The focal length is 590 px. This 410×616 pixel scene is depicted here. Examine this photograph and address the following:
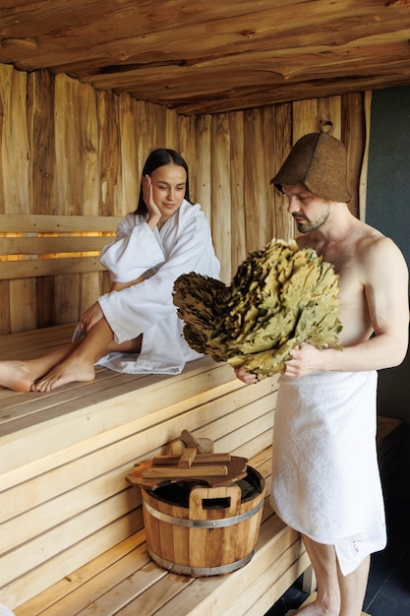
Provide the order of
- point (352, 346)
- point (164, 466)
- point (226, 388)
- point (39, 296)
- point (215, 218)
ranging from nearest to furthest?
1. point (352, 346)
2. point (164, 466)
3. point (226, 388)
4. point (39, 296)
5. point (215, 218)

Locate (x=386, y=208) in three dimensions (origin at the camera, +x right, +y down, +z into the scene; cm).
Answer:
(111, -61, 362)

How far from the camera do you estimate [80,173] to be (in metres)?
3.65

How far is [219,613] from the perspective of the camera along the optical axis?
1.97 metres

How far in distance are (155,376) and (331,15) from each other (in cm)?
163

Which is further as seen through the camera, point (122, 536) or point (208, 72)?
point (208, 72)

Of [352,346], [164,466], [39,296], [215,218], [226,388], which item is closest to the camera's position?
[352,346]

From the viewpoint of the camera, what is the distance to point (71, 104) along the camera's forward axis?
3.51 m

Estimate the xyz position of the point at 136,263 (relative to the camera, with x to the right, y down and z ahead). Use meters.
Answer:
(-0.32, -0.21, 2.74)

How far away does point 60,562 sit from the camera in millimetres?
1988

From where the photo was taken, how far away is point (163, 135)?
13.7 ft

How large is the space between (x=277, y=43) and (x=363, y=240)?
4.23 feet

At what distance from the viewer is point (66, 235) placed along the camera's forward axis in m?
3.62

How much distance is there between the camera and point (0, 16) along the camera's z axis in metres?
2.41

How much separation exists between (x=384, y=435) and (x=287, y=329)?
2112mm

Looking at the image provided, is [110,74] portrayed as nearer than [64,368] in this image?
No

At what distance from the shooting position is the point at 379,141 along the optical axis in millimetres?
3604

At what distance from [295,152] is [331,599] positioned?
5.35 ft

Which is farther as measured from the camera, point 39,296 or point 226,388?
point 39,296

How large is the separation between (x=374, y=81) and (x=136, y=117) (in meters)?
1.53

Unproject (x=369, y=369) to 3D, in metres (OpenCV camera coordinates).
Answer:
(0.51, 0.19, 1.86)

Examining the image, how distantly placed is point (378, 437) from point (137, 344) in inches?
58.8

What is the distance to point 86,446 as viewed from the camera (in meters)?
2.07
